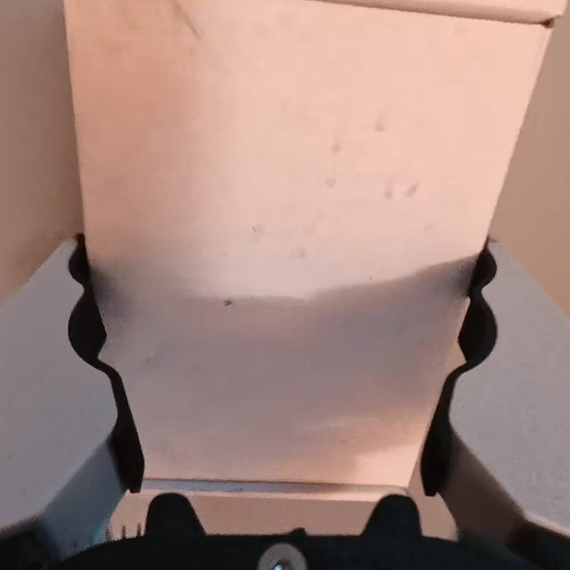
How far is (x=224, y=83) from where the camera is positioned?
95mm

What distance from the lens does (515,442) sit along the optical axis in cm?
6.9

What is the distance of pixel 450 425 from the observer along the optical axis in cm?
7.2

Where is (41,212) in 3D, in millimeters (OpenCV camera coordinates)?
(-91, -27, 163)

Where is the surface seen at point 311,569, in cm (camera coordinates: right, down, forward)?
(0.3, 3.2, 5.2)

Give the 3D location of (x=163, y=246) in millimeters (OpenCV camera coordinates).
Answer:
(-31, -10, 113)

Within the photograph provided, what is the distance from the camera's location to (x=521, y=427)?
0.072m

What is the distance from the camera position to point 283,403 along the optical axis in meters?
0.141

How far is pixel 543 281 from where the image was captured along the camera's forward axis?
185mm

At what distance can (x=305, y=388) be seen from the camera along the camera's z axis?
13.8cm

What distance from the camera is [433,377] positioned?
0.453ft

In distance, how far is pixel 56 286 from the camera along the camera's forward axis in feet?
0.329
